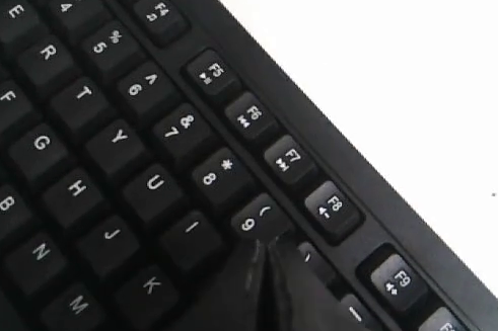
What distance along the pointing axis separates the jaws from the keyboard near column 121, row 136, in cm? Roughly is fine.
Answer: roughly 5 centimeters
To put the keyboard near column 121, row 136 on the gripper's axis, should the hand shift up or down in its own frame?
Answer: up
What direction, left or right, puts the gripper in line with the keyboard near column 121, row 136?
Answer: left
